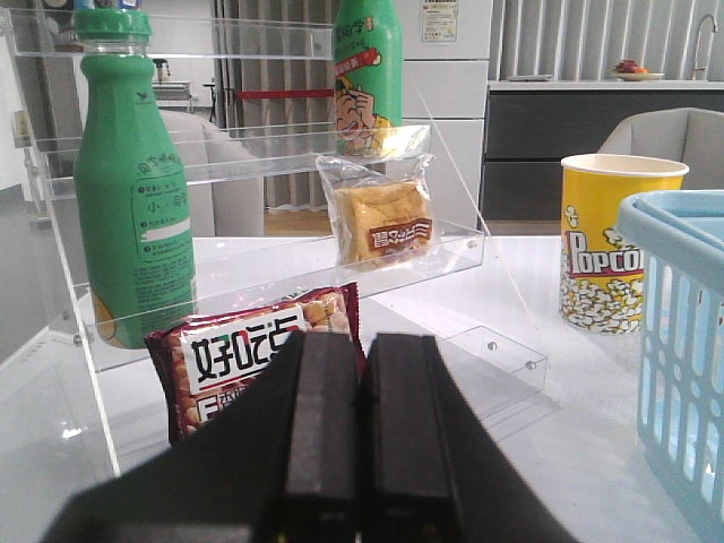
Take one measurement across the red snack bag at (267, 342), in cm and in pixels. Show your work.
True span ≈ 14.1 cm
Edge pixels: (163, 387), (357, 305)
Span in the image = √((357 − 163)² + (387 − 305)²) = 211 px
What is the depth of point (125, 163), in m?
0.328
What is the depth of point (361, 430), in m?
0.085
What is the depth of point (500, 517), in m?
0.066
